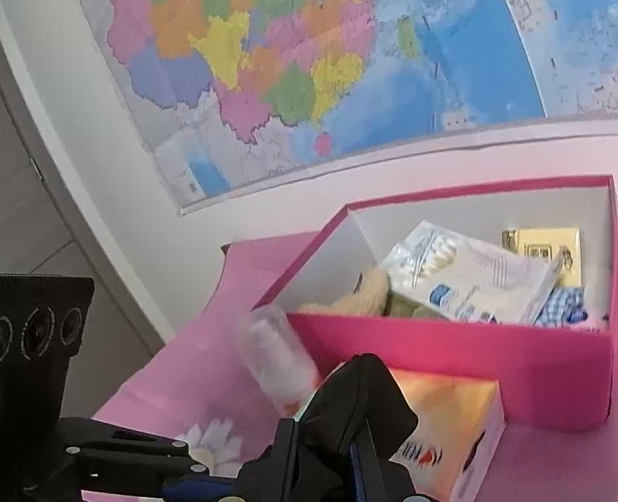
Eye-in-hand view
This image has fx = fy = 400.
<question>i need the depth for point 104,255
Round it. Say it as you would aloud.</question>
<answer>One hundred forty-five centimetres</answer>
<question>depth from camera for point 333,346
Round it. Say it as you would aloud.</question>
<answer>Twenty-eight centimetres</answer>
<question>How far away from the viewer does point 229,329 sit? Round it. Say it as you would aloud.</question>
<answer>Fifty-five centimetres</answer>
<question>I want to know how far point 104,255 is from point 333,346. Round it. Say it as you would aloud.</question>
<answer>One hundred forty-four centimetres</answer>
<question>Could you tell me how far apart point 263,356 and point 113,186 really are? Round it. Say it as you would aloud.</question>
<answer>One hundred nine centimetres</answer>
